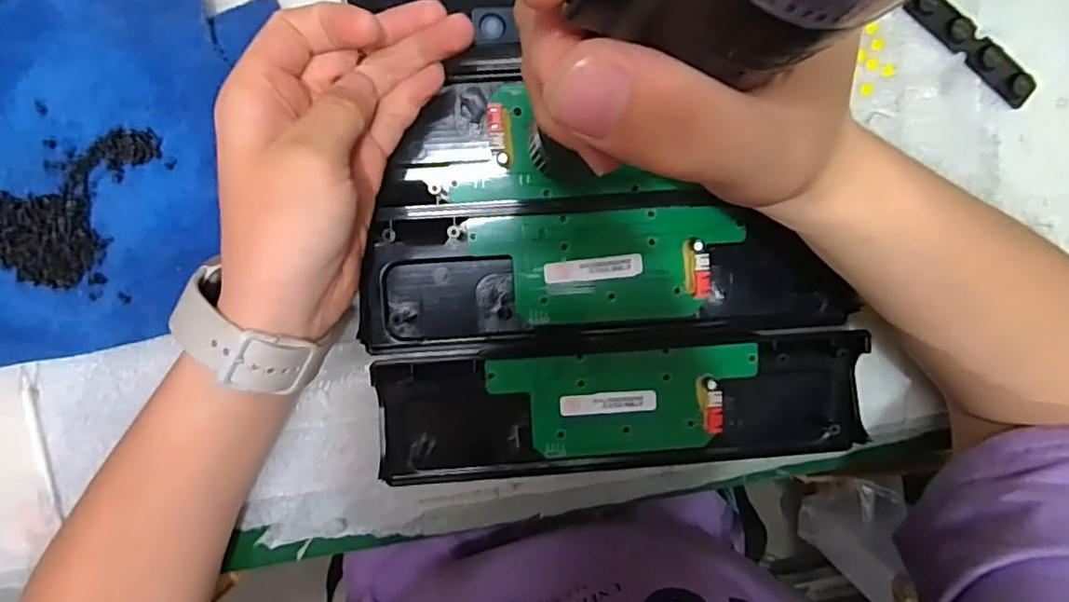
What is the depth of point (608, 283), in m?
0.29
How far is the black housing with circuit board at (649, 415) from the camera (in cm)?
30.5
